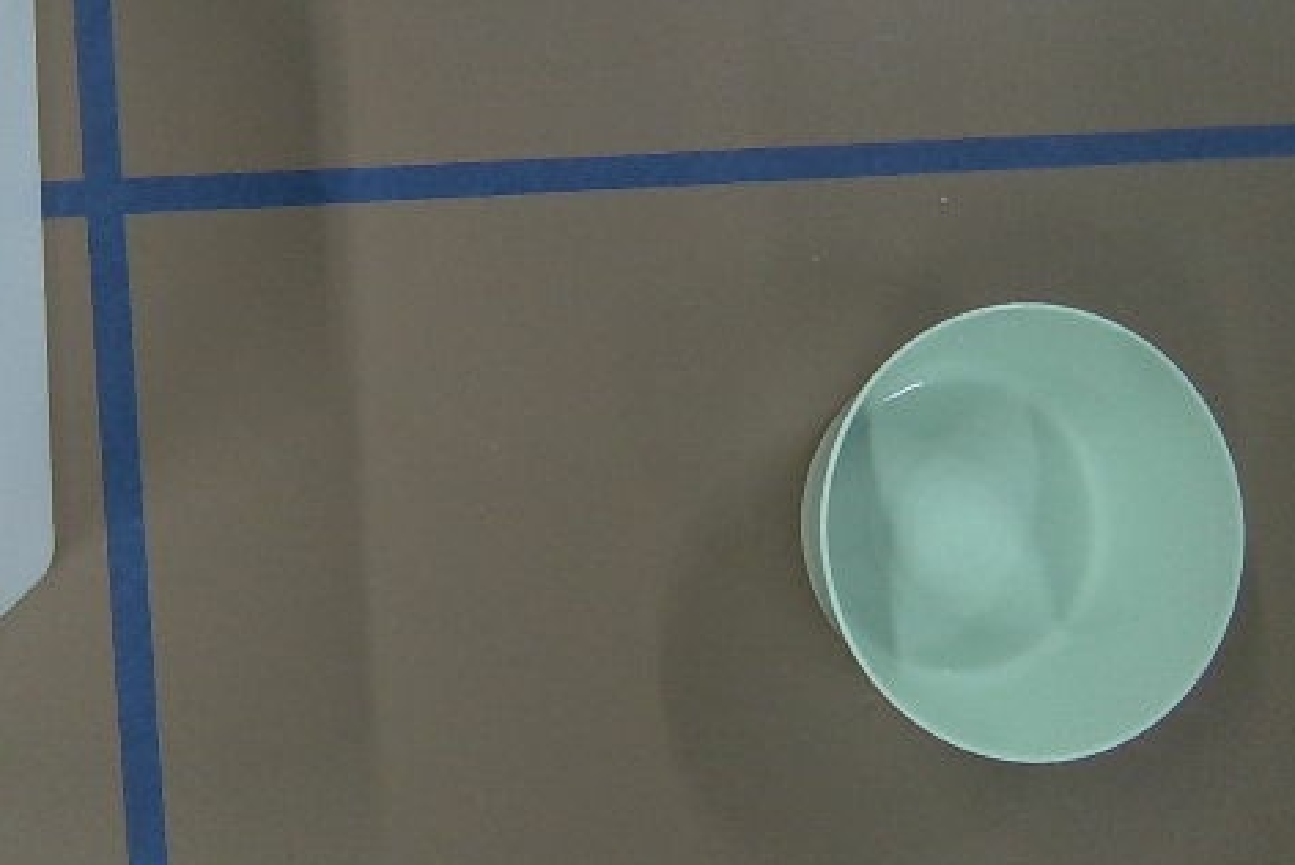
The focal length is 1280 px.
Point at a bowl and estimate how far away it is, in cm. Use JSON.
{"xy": [1027, 531], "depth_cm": 37.6}
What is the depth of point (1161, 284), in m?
0.390
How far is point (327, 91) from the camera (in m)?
0.355
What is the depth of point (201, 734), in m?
0.340
